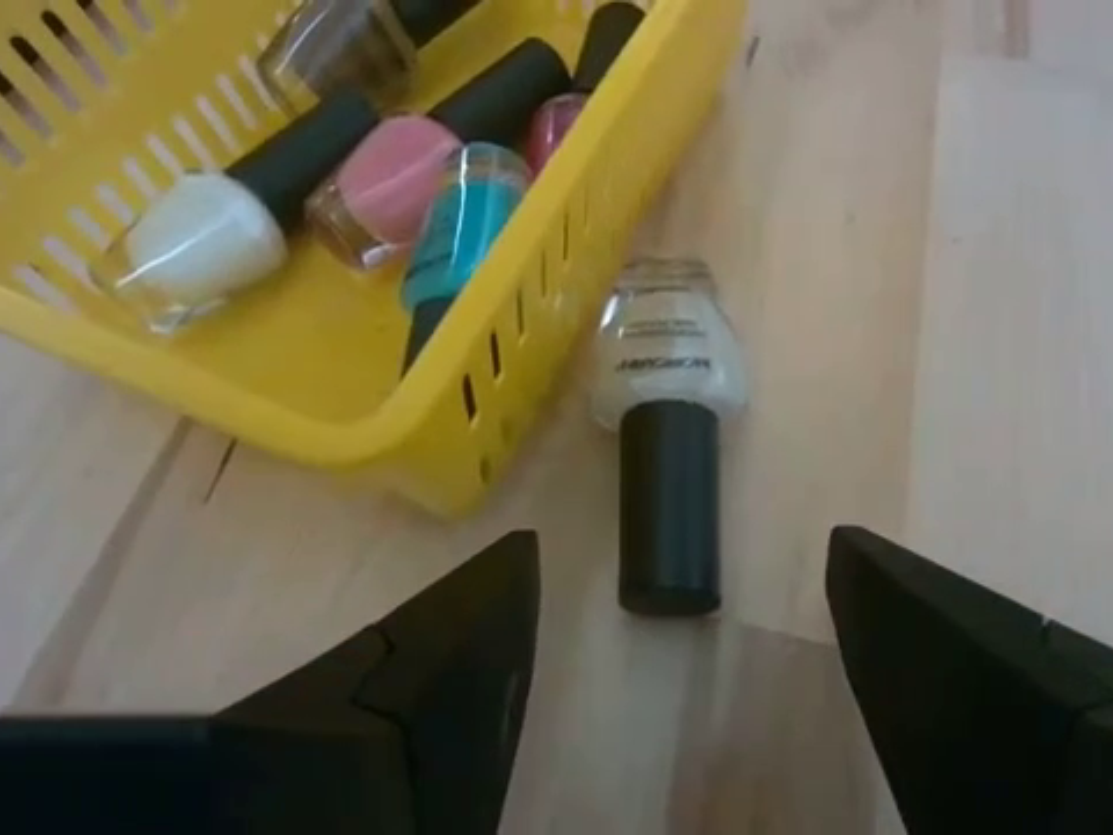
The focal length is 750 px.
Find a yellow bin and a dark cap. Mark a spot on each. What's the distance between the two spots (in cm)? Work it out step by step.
Yellow bin: pixel (54, 103), depth ~ 13.2 cm
Dark cap: pixel (668, 427), depth ~ 12.2 cm
Offset in the image plane ~ 12.3 cm
Depth offset = 13.2 - 12.2 = 1.0 cm
Distance = sqrt(offset in the image plane**2 + depth offset**2) = sqrt(12.3**2 + 1.0**2) = 12.3 cm
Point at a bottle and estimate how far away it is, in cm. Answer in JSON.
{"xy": [668, 374], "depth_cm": 12.7}
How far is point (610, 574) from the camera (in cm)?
12.5
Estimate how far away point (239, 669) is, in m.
0.12
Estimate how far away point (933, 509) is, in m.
0.13
